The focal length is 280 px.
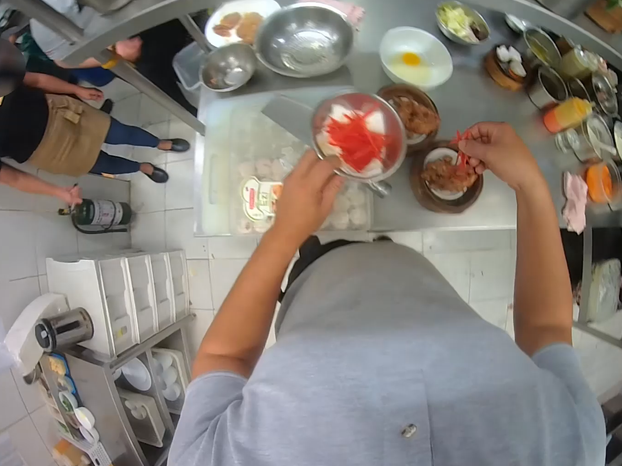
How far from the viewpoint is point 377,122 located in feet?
1.49

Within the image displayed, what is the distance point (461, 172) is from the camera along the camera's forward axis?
1.759ft

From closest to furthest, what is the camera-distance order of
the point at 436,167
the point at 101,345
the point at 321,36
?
the point at 436,167
the point at 321,36
the point at 101,345

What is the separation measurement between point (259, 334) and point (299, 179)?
0.797ft

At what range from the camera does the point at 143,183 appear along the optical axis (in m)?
1.63

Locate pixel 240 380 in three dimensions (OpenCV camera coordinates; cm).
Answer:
(-8.9, 18.4, 31.1)

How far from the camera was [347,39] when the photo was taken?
1.872ft

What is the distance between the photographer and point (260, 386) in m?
0.23

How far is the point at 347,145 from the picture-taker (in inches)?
18.01

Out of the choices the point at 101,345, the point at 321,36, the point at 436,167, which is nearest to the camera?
the point at 436,167

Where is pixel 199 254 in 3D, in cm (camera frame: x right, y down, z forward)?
(-65.0, 12.3, 156.0)

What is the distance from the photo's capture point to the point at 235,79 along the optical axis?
63.5 cm

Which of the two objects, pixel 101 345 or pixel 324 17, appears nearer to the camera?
pixel 324 17

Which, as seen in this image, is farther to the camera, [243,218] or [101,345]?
[101,345]

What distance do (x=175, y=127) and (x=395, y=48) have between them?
1.41 m

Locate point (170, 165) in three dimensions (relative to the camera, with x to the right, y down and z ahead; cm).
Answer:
(-88.5, -42.6, 158.7)

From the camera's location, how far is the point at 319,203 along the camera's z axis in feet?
1.35

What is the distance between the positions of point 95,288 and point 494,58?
1.55m

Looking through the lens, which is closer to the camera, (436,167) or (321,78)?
(436,167)

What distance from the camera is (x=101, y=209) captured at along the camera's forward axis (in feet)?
3.90

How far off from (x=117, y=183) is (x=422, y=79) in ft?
6.53

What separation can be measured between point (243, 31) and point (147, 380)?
1497mm

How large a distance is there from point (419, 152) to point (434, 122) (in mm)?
79
